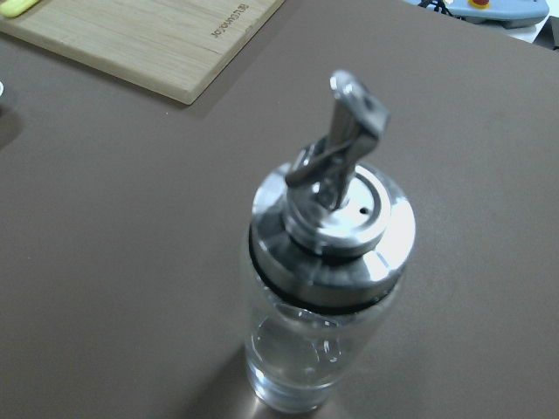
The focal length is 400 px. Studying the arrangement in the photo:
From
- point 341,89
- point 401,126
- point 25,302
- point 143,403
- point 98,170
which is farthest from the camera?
point 401,126

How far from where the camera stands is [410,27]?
479 mm

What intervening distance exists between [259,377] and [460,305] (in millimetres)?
161

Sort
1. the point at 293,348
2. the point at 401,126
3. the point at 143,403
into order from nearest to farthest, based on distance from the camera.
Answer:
the point at 293,348 → the point at 143,403 → the point at 401,126

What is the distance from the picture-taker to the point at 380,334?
27.1cm

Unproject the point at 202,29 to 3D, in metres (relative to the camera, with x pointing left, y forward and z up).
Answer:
(0.082, 0.424, 0.188)

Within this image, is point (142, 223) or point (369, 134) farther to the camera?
point (142, 223)

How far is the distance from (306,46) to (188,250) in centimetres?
27.5

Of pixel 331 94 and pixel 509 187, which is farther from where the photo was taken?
pixel 331 94

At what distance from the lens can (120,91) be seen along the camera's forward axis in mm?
387

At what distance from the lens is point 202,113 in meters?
0.38

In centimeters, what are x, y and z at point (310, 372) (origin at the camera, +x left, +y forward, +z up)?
(-1.3, 17.4, -7.1)

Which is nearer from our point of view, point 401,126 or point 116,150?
point 116,150

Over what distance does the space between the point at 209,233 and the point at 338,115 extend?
0.748 ft

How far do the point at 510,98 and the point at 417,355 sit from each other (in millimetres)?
300

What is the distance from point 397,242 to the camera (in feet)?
0.40

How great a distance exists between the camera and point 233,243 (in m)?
0.30

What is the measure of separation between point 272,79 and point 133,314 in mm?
262

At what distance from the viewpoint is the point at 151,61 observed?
1.281ft

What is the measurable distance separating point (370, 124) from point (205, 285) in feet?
0.72

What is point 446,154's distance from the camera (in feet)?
1.21

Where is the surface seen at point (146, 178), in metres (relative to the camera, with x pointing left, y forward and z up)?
(0.110, 0.331, 0.024)

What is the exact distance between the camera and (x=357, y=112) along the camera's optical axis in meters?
0.09
